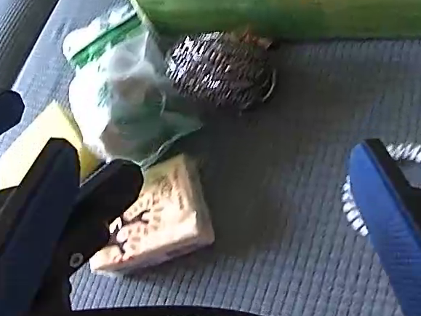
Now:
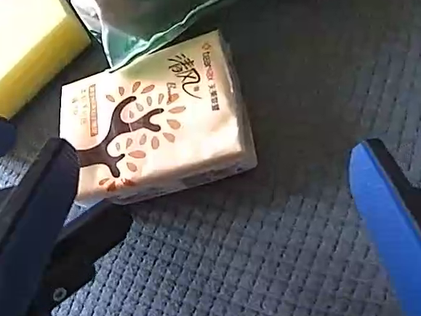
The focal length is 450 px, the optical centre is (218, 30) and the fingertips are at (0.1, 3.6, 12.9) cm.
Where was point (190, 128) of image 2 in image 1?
[166, 221]
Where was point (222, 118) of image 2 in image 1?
[186, 213]
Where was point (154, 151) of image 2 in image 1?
[145, 236]
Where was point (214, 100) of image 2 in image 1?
[181, 202]
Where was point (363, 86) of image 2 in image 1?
[283, 186]
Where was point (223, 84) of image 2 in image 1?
[186, 191]
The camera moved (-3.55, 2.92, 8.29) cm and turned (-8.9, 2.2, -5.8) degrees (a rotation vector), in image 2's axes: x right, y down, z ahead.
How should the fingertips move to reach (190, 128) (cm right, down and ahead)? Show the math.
Same point in image 1: (166, 221)
Lens distortion: too large to triangulate
Depth by eye ≈ 15.6 cm
Right of the camera = (x − centre x) × depth / focal length = (190 − 218) × 15.6 / 450 = -1.0 cm
Down from the camera = (y − centre y) × depth / focal length = (128 − 30) × 15.6 / 450 = 3.4 cm
Offset = (right, down, depth) − fingertips = (-1.0, 3.4, 15.6) − (0.1, 3.6, 12.9) = (-1.1, -0.2, 2.7) cm
Between the fingers? no
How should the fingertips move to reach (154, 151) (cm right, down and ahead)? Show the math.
Same point in image 1: (145, 236)
Lens distortion: too large to triangulate
Depth by eye ≈ 15.6 cm
Right of the camera = (x − centre x) × depth / focal length = (154 − 218) × 15.6 / 450 = -2.2 cm
Down from the camera = (y − centre y) × depth / focal length = (151 − 30) × 15.6 / 450 = 4.2 cm
Offset = (right, down, depth) − fingertips = (-2.2, 4.2, 15.6) − (0.1, 3.6, 12.9) = (-2.3, 0.6, 2.7) cm
Between the fingers? no
